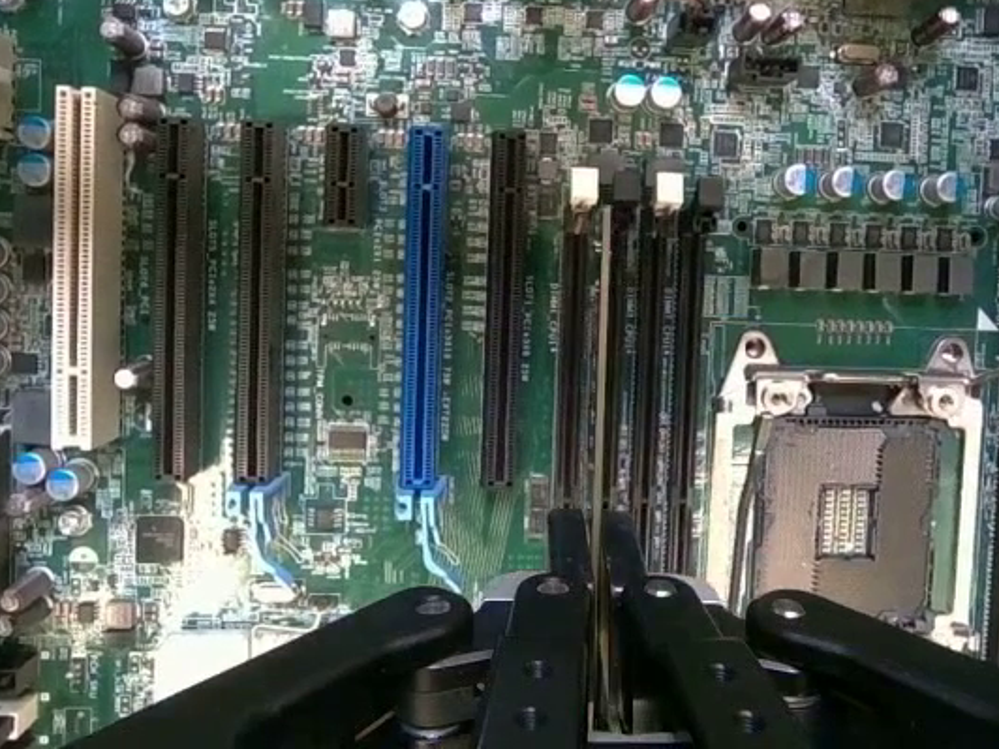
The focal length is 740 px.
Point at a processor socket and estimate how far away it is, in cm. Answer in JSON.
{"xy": [857, 505], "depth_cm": 20.1}
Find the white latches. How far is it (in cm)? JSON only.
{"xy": [584, 190], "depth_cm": 17.7}
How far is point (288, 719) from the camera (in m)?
0.078
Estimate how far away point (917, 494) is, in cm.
20.2
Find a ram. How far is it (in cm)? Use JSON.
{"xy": [603, 395], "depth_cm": 19.2}
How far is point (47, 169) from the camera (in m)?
0.177
